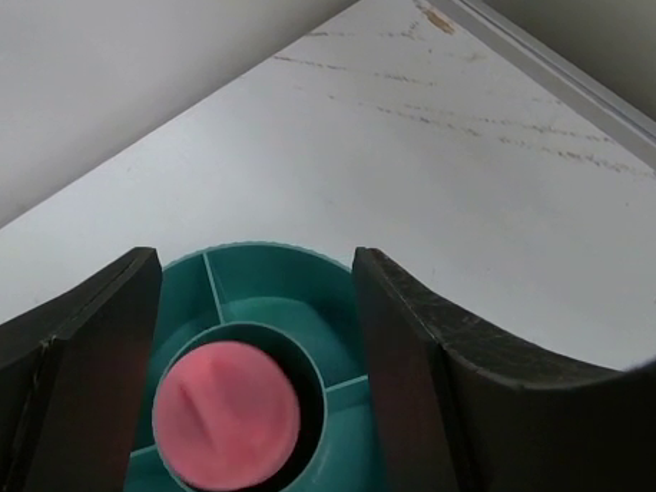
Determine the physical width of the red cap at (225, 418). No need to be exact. Close to 45 millimetres.
